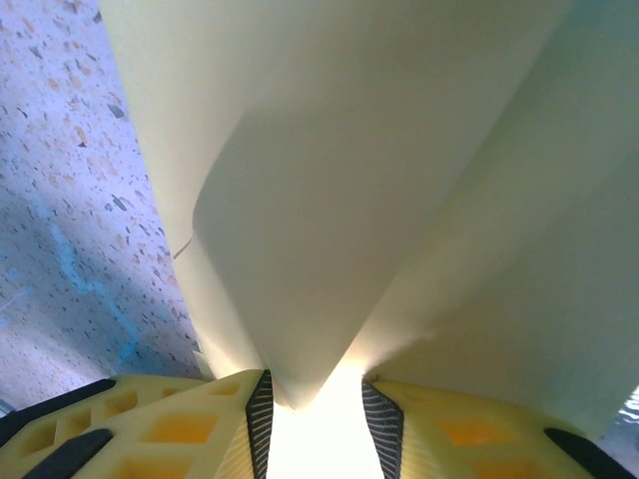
Input: What's the 3D distance the spot at pixel (x=154, y=242) to the paper at (x=349, y=201)? No need to be exact.
Output: 0.06 m
Input: Work out how far the paper at (x=349, y=201) is from the camera's viewpoint. No need to be exact.
Output: 0.07 m
Input: How far does the camera sit from the spot at pixel (x=154, y=242)? No need to be exact.
Output: 0.10 m
